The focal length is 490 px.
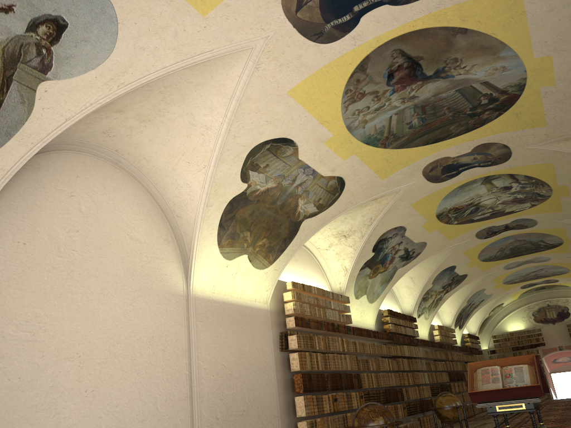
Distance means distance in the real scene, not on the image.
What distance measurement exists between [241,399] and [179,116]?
643 cm

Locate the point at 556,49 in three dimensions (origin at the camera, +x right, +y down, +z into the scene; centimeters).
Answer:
(492, -318, 899)

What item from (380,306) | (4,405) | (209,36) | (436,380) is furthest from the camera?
(436,380)

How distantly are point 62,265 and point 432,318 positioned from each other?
2213 centimetres

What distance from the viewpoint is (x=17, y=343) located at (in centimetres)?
726

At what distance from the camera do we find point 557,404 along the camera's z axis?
26.9 metres

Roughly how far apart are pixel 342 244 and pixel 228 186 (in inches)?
270

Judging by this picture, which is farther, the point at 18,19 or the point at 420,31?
the point at 420,31

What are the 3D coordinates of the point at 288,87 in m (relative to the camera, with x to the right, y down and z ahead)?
(0.05, -2.60, 9.42)

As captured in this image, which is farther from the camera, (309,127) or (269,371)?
(269,371)

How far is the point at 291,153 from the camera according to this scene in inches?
438

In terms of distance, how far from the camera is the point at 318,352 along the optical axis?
15.3m

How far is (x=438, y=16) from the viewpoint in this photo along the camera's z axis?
8.40m

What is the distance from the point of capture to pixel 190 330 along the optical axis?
413 inches

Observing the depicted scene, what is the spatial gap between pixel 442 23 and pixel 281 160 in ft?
14.2

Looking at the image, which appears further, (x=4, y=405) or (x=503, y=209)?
(x=503, y=209)

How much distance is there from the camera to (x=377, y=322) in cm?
2060

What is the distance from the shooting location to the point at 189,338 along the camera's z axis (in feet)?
34.3

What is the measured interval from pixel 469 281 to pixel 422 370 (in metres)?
6.89

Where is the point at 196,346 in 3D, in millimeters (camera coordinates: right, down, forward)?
(-1885, 2581, 10412)

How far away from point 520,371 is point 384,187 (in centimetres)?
657

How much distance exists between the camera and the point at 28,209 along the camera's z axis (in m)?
7.99

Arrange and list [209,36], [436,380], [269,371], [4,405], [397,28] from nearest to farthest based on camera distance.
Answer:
[4,405] → [209,36] → [397,28] → [269,371] → [436,380]
